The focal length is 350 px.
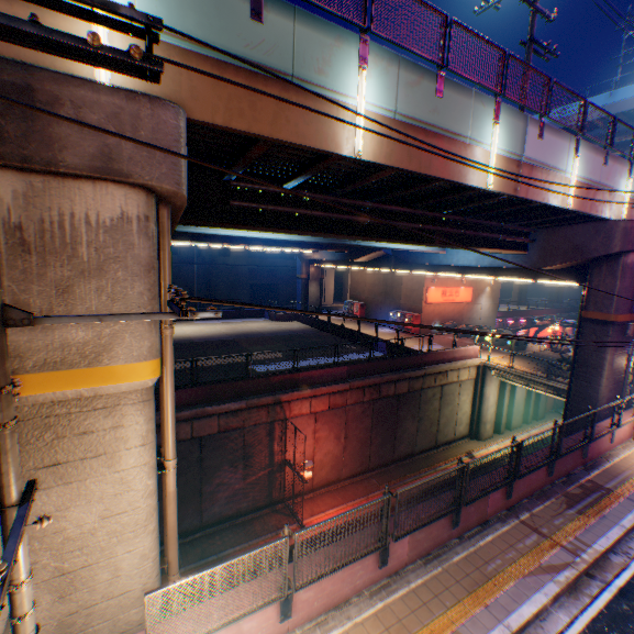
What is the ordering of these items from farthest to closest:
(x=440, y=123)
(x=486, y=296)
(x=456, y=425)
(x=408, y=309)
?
(x=486, y=296)
(x=408, y=309)
(x=456, y=425)
(x=440, y=123)

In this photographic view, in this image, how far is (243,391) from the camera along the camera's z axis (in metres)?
17.0

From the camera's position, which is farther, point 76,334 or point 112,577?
point 112,577

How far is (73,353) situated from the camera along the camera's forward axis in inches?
216

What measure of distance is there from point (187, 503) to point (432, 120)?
17923mm

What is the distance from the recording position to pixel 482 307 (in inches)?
1505

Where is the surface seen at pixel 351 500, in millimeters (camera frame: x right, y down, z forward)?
(1915, 10143, 19376)

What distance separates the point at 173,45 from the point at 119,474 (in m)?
7.39

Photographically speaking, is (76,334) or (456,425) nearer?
(76,334)

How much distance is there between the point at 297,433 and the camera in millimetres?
18762

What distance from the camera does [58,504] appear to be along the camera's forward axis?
576 centimetres

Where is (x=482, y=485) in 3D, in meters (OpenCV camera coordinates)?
(4.28, 4.33, 8.89)

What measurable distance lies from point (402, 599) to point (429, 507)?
80.0 inches

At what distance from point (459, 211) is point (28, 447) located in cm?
1590

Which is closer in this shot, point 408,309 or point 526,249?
point 526,249

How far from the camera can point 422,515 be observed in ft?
27.2

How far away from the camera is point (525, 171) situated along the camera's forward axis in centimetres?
1160

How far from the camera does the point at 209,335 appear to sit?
30.2m

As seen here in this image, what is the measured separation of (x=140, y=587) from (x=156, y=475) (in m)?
2.10

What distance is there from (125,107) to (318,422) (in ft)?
55.4

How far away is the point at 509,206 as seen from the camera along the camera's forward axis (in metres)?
13.5

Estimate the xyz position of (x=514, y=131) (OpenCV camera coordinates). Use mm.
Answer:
(6295, -5892, 10928)

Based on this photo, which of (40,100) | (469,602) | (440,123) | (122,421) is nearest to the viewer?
(40,100)
